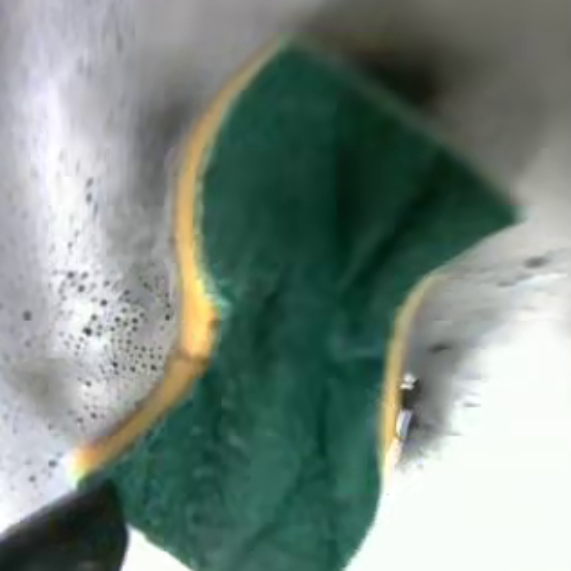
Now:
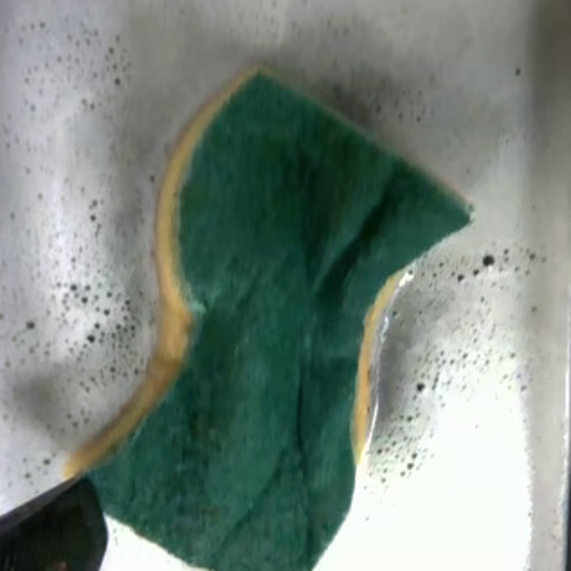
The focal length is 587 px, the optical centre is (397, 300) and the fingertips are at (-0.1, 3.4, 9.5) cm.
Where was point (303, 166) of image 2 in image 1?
[337, 151]
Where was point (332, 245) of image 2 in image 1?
[364, 238]
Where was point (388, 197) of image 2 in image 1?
[428, 189]
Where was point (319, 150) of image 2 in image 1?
[355, 133]
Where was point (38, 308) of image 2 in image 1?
[35, 298]
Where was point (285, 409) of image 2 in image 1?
[309, 413]
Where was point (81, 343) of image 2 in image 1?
[77, 336]
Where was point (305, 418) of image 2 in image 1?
[329, 423]
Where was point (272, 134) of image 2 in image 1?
[305, 113]
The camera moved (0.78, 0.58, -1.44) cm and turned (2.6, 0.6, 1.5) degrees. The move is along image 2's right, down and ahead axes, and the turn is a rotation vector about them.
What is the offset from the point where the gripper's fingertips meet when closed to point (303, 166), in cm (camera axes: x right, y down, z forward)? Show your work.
Same point in image 1: (337, 151)
Lens distortion: small
Corrected for the turn = (337, 151) rotated by (-2.6, -0.6, -1.5) degrees = (328, 181)
Shift in x = 328 - 303 = 25 px
Pixels from centre = 328 - 397 = -69 px
Depth = (focal length * move right - pixels from centre * move ahead) / shift = (587 * 0.78 - (-69) * (-1.44)) / 25 = (457.86 - 99.36) / 25 = 358.5 / 25 = 14.3 cm
Right of the camera = (x - centre x) * depth / focal length = (303 - 397) * 14.3 / 587 = -2.3 cm
Down from the camera = (y - centre y) * depth / focal length = (166 - 300) * 14.3 / 587 = -3.3 cm
Offset = (right, down, depth) - fingertips = (-2.3, -3.3, 14.3) - (-0.1, 3.4, 9.5) = (-2.2, -6.7, 4.8) cm
Between the fingers? no
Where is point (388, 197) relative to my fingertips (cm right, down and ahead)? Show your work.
Same point in image 1: (428, 189)
Lens distortion: small
Corrected for the turn = (428, 189) rotated by (-2.6, -0.6, -1.5) degrees = (419, 216)
Shift in x = 419 - 388 = 31 px
Pixels from centre = 419 - 397 = 22 px
Depth = (focal length * move right - pixels from centre * move ahead) / shift = (587 * 0.78 - 22 * (-1.44)) / 31 = (457.86 - (-31.68)) / 31 = 489.54 / 31 = 15.8 cm
Right of the camera = (x - centre x) * depth / focal length = (388 - 397) * 15.8 / 587 = -0.2 cm
Down from the camera = (y - centre y) * depth / focal length = (197 - 300) * 15.8 / 587 = -2.8 cm
Offset = (right, down, depth) - fingertips = (-0.2, -2.8, 15.8) - (-0.1, 3.4, 9.5) = (-0.1, -6.2, 6.3) cm
Between the fingers? no
